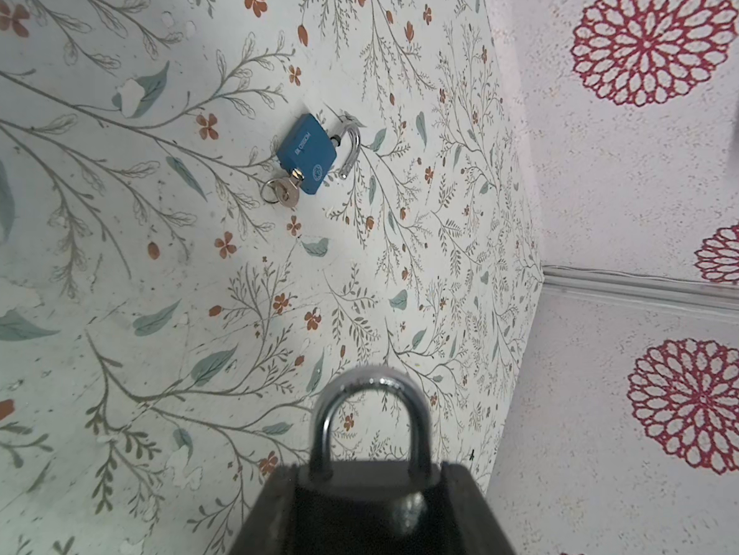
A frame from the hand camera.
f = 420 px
What would you say the width of the blue padlock at 306,155 is? Use a full sentence.
Answer: To grasp the blue padlock at 306,155, the gripper must open about 3.5cm.
What's the range from the camera to the silver shackle at 364,379? Use a full sentence.
Answer: Seen from the camera, the silver shackle at 364,379 lies at a depth of 9.4cm.
The blue padlock at 306,155 and the dark padlock at 369,506: which is further from the camera? Use a full sentence.
Answer: From the camera's viewpoint, the farther of the blue padlock at 306,155 and the dark padlock at 369,506 is the blue padlock.
